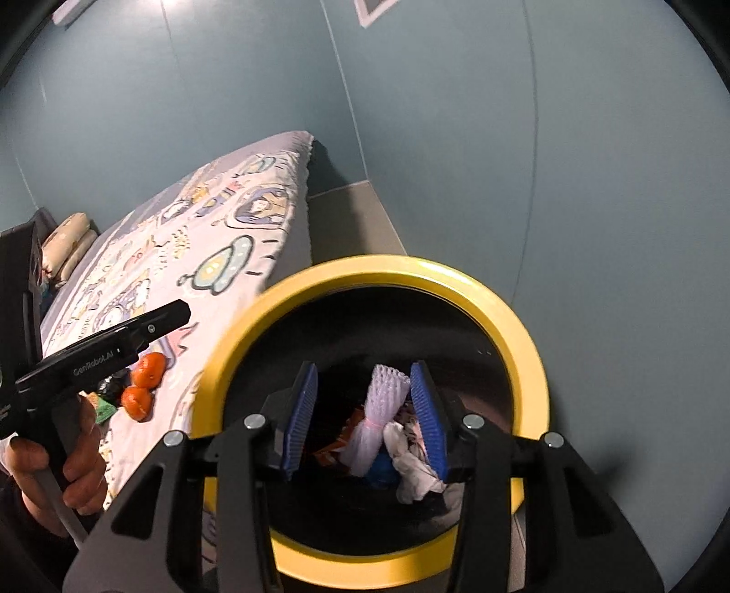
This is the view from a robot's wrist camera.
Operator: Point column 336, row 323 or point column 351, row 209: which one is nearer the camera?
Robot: Point column 336, row 323
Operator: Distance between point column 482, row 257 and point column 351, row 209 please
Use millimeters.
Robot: 1164mm
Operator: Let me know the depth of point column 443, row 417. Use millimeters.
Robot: 84mm
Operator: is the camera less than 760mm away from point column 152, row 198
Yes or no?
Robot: No
